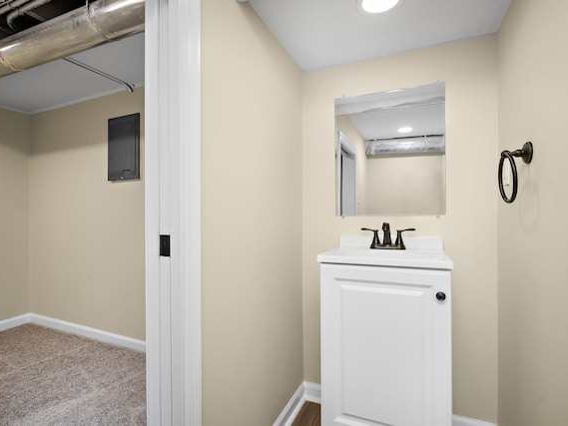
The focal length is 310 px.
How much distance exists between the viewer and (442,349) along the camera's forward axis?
4.44ft

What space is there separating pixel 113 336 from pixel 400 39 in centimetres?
313

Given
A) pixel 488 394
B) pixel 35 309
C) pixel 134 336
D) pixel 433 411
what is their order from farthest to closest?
pixel 35 309, pixel 134 336, pixel 488 394, pixel 433 411

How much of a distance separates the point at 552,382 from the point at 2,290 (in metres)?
4.19

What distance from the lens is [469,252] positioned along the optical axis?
1.71 metres

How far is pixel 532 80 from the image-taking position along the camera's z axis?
3.91ft

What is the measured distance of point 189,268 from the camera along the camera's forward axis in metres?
1.00

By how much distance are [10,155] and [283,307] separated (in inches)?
129

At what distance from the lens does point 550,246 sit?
1043mm

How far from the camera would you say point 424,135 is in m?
1.85

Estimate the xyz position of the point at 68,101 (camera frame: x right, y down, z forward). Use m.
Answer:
(-2.08, -1.08, 2.92)

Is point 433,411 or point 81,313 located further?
point 81,313

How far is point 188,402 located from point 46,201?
3060 mm

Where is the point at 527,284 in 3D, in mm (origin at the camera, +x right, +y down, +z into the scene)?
(970, 287, 1245)

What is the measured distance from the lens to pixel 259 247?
4.86ft

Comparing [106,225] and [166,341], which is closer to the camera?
[166,341]

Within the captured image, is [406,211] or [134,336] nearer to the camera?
[406,211]

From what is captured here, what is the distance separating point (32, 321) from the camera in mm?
3185

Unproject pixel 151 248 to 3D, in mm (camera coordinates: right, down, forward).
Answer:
(-452, 122, 1033)

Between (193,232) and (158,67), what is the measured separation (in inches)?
22.5

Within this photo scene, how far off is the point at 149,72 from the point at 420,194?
155 centimetres

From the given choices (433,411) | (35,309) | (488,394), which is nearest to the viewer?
(433,411)

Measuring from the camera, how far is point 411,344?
4.58ft
